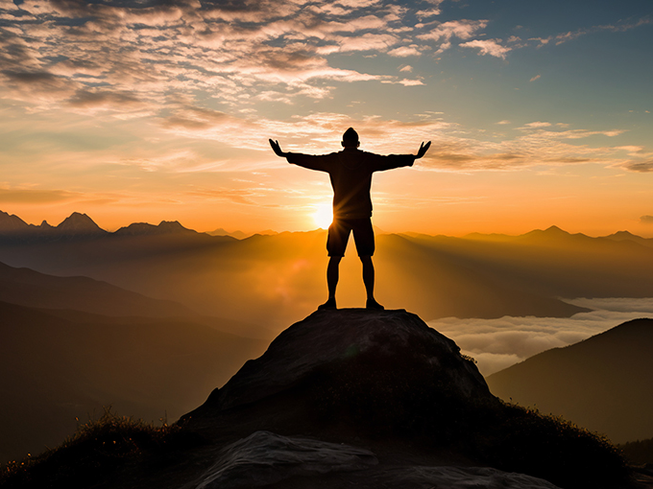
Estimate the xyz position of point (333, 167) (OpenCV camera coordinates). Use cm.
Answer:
(21, -207, 1084)

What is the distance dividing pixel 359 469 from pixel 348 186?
6860mm

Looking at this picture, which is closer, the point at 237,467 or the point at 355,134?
the point at 237,467

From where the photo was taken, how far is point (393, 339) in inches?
367

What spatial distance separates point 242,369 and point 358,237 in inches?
182

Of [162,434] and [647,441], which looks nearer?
[162,434]

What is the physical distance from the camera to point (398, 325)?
966 centimetres

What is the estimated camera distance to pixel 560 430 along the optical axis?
7.68 metres

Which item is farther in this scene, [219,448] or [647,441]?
[647,441]

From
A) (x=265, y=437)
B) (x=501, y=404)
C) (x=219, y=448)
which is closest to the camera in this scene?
(x=265, y=437)

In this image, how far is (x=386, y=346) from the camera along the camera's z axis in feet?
30.2

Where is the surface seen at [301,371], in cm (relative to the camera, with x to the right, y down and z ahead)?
(-57, 289, 920)

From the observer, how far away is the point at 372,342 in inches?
364

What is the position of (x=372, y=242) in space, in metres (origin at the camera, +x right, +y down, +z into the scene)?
(1.20, -0.06, 10.56)

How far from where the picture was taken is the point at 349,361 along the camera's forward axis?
899 cm

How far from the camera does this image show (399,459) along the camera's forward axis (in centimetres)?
656

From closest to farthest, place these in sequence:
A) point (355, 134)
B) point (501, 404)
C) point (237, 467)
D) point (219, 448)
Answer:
point (237, 467)
point (219, 448)
point (501, 404)
point (355, 134)

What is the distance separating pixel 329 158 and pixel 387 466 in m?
7.51

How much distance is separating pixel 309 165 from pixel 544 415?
8.09m

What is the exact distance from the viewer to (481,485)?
473cm

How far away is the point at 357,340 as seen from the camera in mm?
9346

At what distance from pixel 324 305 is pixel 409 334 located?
2.92m

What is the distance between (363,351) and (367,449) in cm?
254
